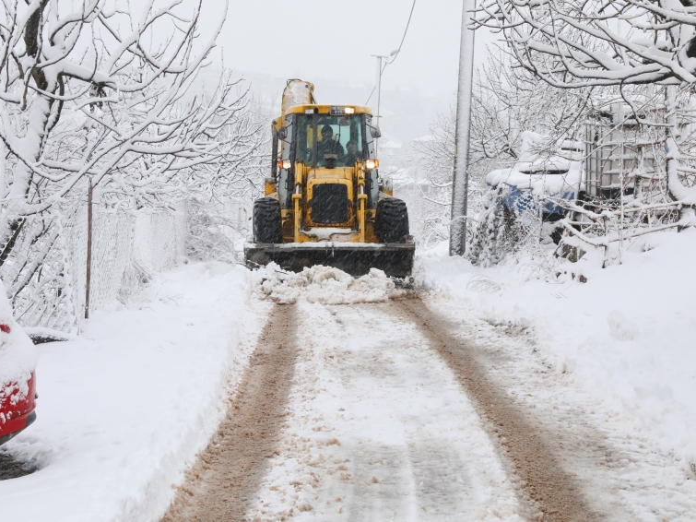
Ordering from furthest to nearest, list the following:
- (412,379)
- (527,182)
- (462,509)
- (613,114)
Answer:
(527,182)
(613,114)
(412,379)
(462,509)

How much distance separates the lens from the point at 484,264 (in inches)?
527

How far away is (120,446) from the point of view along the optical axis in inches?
171

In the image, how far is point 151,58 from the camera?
6.38 m

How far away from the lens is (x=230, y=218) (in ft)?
63.3

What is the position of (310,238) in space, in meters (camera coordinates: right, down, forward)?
(-0.73, -0.44, 13.03)

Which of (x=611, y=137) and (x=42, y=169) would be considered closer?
(x=42, y=169)

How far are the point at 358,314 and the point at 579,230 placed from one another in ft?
13.1

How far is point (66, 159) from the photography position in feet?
26.7

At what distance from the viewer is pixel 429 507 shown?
3.85 metres

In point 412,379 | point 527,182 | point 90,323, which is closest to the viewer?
point 412,379

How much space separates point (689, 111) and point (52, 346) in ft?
21.4

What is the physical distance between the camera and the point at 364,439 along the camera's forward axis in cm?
487

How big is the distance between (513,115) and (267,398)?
19644 mm

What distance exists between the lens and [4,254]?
22.9 ft

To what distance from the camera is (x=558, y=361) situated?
677 centimetres

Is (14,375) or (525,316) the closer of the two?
(14,375)

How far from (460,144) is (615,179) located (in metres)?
3.82

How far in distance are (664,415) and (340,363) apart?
3.09 m

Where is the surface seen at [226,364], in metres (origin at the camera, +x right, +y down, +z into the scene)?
(-1.19, 1.01, 6.58)

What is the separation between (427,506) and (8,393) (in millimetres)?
2467

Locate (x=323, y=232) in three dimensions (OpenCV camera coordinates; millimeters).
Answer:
(-482, -544, 13071)

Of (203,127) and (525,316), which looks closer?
(203,127)
